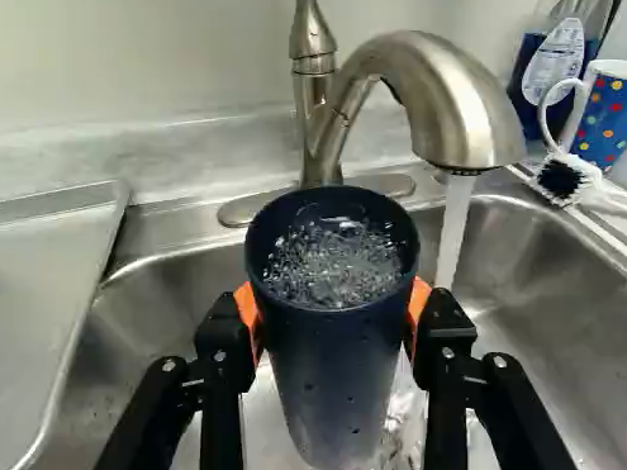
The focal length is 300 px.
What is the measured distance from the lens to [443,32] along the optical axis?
0.40m

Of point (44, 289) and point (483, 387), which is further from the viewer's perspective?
point (44, 289)

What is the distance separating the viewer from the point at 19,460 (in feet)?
0.63

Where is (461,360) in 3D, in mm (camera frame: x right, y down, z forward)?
(60, 50, 121)

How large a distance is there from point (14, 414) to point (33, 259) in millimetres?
193

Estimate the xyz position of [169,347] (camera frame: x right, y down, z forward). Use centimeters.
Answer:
(-17.2, 13.5, 38.2)

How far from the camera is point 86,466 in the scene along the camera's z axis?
265 mm

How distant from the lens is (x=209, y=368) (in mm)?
123

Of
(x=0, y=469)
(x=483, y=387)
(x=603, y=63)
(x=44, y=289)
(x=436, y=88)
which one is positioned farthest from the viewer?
(x=603, y=63)

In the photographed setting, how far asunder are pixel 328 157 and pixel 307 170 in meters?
0.04

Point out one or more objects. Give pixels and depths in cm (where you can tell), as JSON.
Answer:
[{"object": "tap", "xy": [433, 96], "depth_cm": 13.9}, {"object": "cup", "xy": [335, 393]}, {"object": "sink", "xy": [573, 326], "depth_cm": 35.5}, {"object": "stream", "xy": [455, 229], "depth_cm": 17.2}]

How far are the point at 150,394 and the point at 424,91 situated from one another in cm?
17.1

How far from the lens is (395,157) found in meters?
0.47

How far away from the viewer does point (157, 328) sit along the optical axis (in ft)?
1.19

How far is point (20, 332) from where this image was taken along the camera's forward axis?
0.880 ft

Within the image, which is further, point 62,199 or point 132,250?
point 62,199

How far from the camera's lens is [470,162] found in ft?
0.43

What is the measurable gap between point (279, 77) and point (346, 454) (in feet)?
1.31
